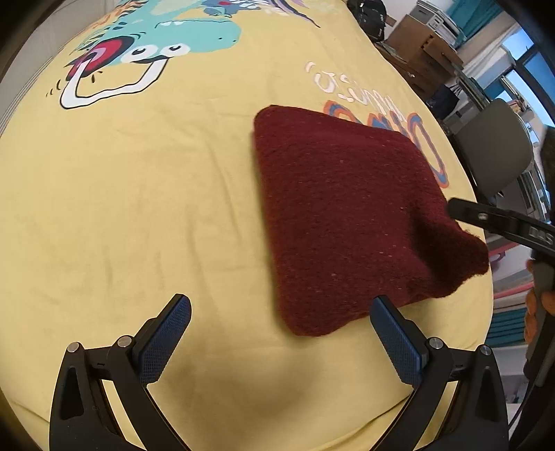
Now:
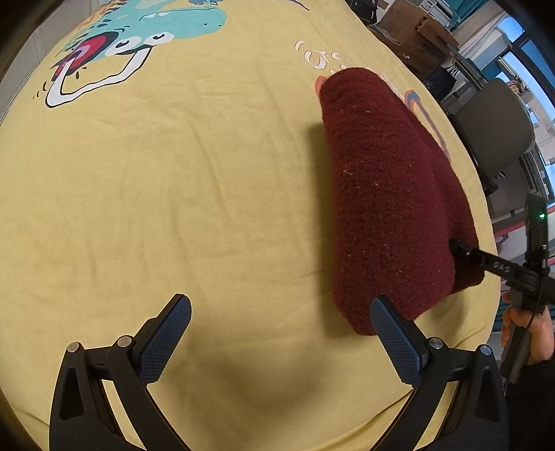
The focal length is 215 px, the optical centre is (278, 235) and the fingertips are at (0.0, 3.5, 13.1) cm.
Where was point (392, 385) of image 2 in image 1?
[382, 394]
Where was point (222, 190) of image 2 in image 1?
[235, 210]
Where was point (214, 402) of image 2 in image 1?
[217, 403]
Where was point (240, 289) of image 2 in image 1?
[249, 301]
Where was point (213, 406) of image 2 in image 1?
[216, 407]
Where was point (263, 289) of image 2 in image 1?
[269, 302]
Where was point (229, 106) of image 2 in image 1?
[243, 128]
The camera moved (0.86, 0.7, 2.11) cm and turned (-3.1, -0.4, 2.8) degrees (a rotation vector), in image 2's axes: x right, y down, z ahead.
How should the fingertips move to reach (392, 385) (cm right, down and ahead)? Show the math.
Same point in image 1: (382, 394)
Lens distortion: too large to triangulate
Depth ≈ 19.6 cm
Right of the camera ≈ 14.5 cm
Down from the camera ≈ 19.3 cm
Offset = (right, down, depth) - fingertips = (14.5, 19.3, 19.6) - (0.0, 3.5, 13.1) = (14.5, 15.8, 6.5) cm
Between the fingers? no
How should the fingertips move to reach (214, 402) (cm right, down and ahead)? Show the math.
Same point in image 1: (217, 403)
Lens distortion: too large to triangulate
Depth ≈ 14.4 cm
Right of the camera ≈ -5.9 cm
Down from the camera ≈ 15.2 cm
Offset = (right, down, depth) - fingertips = (-5.9, 15.2, 14.4) - (0.0, 3.5, 13.1) = (-5.9, 11.7, 1.3) cm
Between the fingers? no
